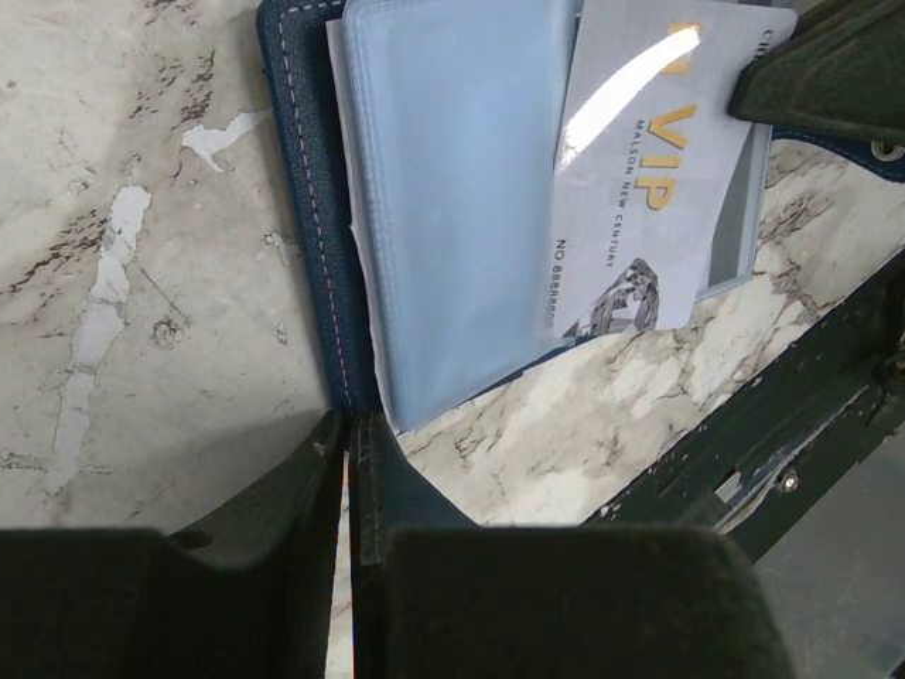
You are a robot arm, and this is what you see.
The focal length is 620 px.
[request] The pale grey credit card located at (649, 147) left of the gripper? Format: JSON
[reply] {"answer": false}
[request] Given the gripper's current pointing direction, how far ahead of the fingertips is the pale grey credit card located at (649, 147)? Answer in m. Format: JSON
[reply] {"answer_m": 0.058}
